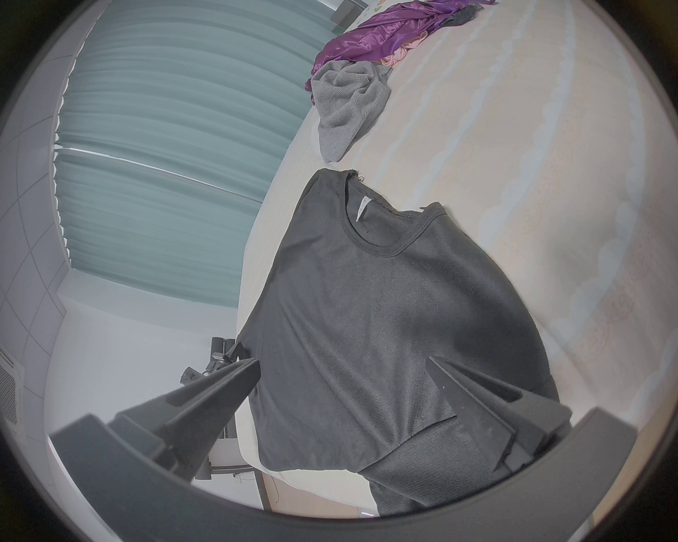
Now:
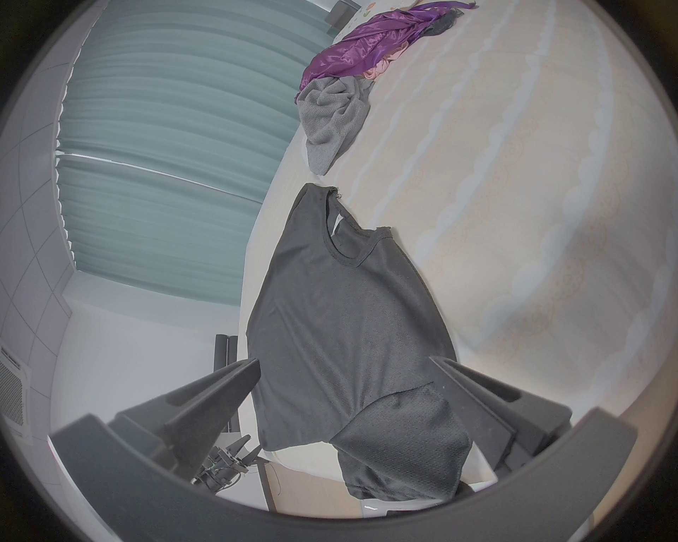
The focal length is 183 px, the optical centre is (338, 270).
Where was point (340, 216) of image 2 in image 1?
[367, 198]
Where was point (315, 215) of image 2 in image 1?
[330, 203]
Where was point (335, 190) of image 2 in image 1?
[355, 173]
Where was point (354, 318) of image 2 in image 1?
[396, 320]
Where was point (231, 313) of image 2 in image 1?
[229, 315]
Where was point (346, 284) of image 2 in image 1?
[381, 278]
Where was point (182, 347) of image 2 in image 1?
[178, 349]
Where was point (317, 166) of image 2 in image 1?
[331, 151]
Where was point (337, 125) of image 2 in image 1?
[358, 104]
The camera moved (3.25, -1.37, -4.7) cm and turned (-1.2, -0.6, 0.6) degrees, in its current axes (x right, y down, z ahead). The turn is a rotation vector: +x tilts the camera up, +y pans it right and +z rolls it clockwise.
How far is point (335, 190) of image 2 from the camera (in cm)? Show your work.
Same point in image 1: (355, 173)
Lens distortion: too large to triangulate
Depth by eye ~ 29.6 cm
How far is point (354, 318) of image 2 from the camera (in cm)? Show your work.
Same point in image 1: (396, 320)
Lens distortion: small
Without the rotation = (396, 320) rotated by (1.2, 0.6, -0.6) degrees = (398, 315)
Disparity in x = 398 - 354 = 44 px
Pixels from centre = 398 - 338 = 60 px
Depth = (focal length * move right - pixels from centre * move ahead) / disparity = (183 * 3.25 - 60 * (-4.7)) / 44 = (594.75 - (-282)) / 44 = 876.75 / 44 = 19.9 cm
